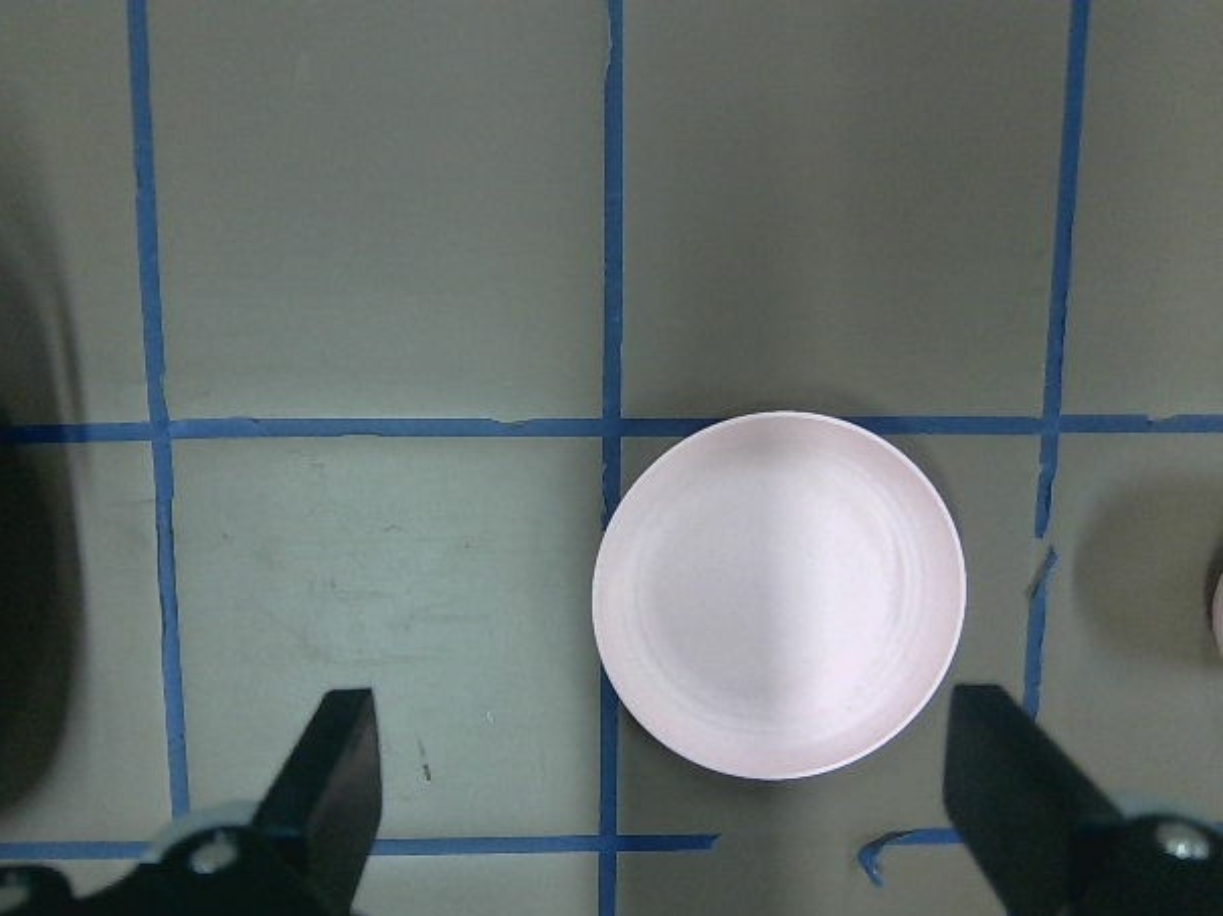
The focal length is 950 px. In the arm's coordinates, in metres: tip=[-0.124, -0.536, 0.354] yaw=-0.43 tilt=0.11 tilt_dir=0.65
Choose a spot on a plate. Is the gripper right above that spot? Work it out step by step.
Plate: at (781, 575)
Where the gripper would land: (594, 483)
Offset right in the image ≈ 0.102 m
Offset up in the image ≈ -0.051 m
Image right, in the arm's axes = (cos(yaw), sin(yaw)) = (cos(-0.43), sin(-0.43)) = (0.909, -0.417)
Image up, in the arm's axes = (-sin(yaw), cos(yaw)) = (0.417, 0.909)
Move = offset right · image right + offset up · image up = 0.102 · (0.909, -0.417) + (-0.051) · (0.417, 0.909) = (0.071, -0.089) m
Target = tip + move = (-0.124, -0.536) + (0.071, -0.089) = (-0.053, -0.625) m
Length of the move = √(0.071² + (-0.089)²) = 0.114 m
Lined up (within 0.02 m)? 0.114 ≥ 0.02, so no
